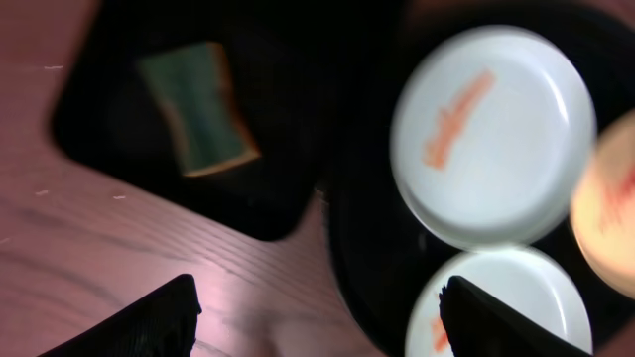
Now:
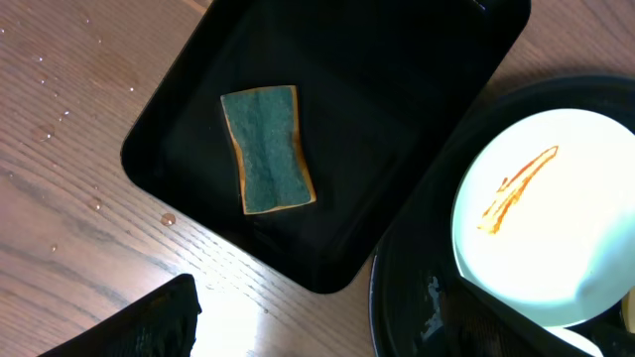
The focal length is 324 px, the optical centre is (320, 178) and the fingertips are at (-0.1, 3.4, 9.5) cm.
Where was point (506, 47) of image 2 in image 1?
out of view
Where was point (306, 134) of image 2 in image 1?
[240, 91]
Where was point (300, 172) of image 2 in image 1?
[236, 128]
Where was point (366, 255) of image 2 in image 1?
[307, 196]
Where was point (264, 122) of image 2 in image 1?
[190, 82]
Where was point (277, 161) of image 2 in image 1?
[210, 119]
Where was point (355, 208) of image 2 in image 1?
[299, 158]
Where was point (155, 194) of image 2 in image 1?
[96, 167]
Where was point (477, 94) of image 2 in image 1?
[397, 30]
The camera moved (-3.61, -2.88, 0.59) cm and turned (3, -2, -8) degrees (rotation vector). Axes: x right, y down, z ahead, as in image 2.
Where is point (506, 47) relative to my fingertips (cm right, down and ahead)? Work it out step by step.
In image 1: out of view, so can't triangulate
Depth ≈ 24.5 cm
Right of the camera ≈ 14.3 cm
Down from the camera ≈ -10.1 cm
From the fingertips = (right, down, depth) − fingertips = (14.3, -10.1, 24.5) − (-0.1, 3.4, 9.5) = (14.4, -13.5, 15.0) cm
Would the fingertips close on that exact spot? no
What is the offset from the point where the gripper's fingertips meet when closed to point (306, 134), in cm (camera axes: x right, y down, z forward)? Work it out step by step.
In image 1: (240, 91)
Lens distortion: small
Without the rotation = (240, 91) rotated by (-3, 2, 8) degrees = (264, 100)
Disparity in x = 264 − 306 = -42 px
Pixels from centre = 264 − 320 = -56 px
Depth = (focal length × move right − pixels from centre × move ahead) / disparity = (324 × (-3.61) − (-56) × 0.59) / (-42) = (-1169.64 − (-33.04)) / (-42) = -1136.6 / (-42) = 27.1 cm
Right of the camera = (x − centre x) × depth / focal length = (306 − 320) × 27.1 / 324 = -1.2 cm
Down from the camera = (y − centre y) × depth / focal length = (134 − 178) × 27.1 / 324 = -3.7 cm
From the fingertips = (right, down, depth) − fingertips = (-1.2, -3.7, 27.1) − (-0.1, 3.4, 9.5) = (-1.1, -7.1, 17.6) cm
Would the fingertips close on that exact spot? no
